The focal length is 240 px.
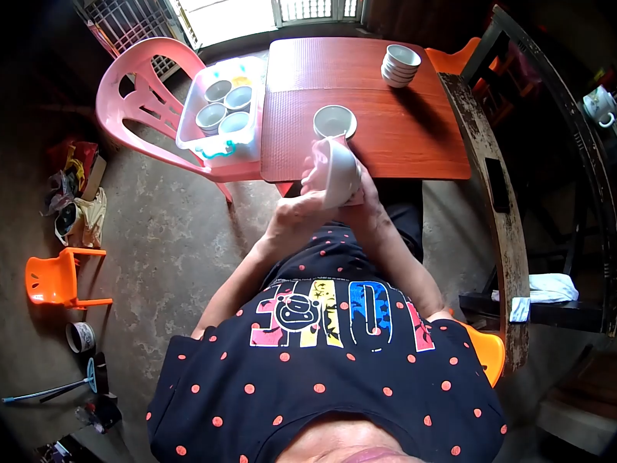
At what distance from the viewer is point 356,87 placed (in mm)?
603

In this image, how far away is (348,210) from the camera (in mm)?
349

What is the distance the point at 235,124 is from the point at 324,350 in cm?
60.4

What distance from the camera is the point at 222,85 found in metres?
0.644

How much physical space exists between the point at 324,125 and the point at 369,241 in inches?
12.48

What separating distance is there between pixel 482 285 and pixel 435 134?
0.952 meters

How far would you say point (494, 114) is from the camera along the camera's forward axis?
1099 mm

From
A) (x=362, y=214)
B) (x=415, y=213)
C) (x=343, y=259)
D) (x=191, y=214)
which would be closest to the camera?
(x=362, y=214)

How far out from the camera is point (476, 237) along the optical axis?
41.73 inches

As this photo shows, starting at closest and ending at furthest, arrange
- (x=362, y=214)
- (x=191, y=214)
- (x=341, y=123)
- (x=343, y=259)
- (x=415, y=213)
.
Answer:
(x=362, y=214)
(x=343, y=259)
(x=341, y=123)
(x=415, y=213)
(x=191, y=214)

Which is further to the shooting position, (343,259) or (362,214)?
(343,259)

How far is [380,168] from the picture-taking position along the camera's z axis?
56.3cm

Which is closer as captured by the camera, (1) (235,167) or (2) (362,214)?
(2) (362,214)

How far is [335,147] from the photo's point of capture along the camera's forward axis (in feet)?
0.929

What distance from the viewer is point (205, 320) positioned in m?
0.369

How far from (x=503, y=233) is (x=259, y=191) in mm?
1059

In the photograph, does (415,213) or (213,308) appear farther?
(415,213)

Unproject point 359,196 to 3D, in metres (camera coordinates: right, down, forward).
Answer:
(0.072, -0.049, 0.326)

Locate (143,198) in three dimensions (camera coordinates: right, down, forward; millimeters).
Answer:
(-1012, -199, 1185)

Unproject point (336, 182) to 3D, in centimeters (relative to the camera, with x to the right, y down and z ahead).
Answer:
(3.4, -6.0, 28.5)

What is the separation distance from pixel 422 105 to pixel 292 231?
56.9 centimetres

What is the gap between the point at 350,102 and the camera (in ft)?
1.929

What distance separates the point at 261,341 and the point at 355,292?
0.411 ft
